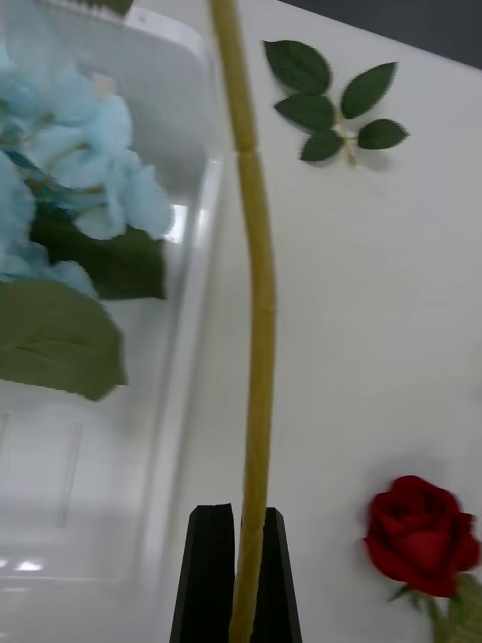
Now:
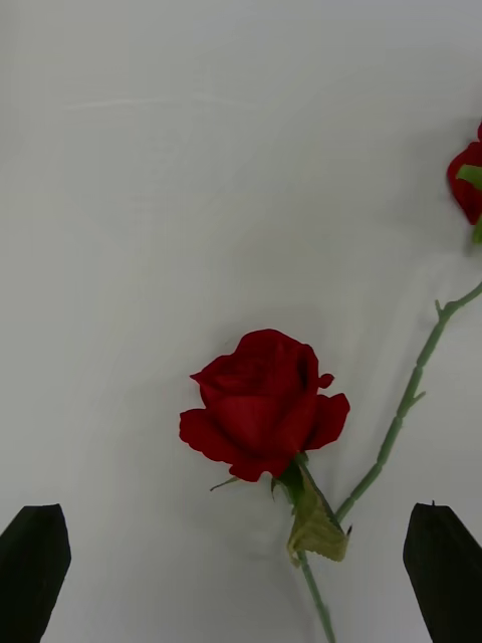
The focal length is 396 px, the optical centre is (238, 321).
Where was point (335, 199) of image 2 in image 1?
[443, 382]
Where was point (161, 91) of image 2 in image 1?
[340, 310]
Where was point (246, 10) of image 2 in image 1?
[390, 262]
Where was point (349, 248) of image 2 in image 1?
[452, 416]
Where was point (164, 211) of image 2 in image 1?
[339, 389]
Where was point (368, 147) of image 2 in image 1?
[461, 348]
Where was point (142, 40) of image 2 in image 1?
[330, 278]
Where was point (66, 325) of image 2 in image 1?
[273, 469]
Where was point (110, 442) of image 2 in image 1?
[296, 562]
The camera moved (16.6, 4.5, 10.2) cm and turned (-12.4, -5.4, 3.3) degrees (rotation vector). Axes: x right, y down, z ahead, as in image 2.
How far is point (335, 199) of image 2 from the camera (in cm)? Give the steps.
Match in image 1: (443, 382)
Lens distortion: small
Corrected for the turn = (443, 382) rotated by (12.4, 5.4, -3.3) degrees = (492, 283)
Parallax in x = 492 − 335 = 157 px
Pixels from centre = 492 − 238 = 254 px
Depth = (focal length × move right − pixels from centre × move ahead) ÷ parallax = (396 × 16.6 − 254 × 10.2) ÷ 157 = (6573.6 − 2590.8) ÷ 157 = 3982.8 ÷ 157 = 25.4 cm
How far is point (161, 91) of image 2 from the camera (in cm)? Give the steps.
Match in image 1: (340, 310)
Lens distortion: small
Corrected for the turn = (340, 310) rotated by (12.4, 5.4, -3.3) degrees = (382, 213)
Parallax in x = 382 − 161 = 221 px
Pixels from centre = 382 − 238 = 144 px
Depth = (focal length × move right − pixels from centre × move ahead) ÷ parallax = (396 × 16.6 − 144 × 10.2) ÷ 221 = (6573.6 − 1468.8) ÷ 221 = 5104.8 ÷ 221 = 23.1 cm
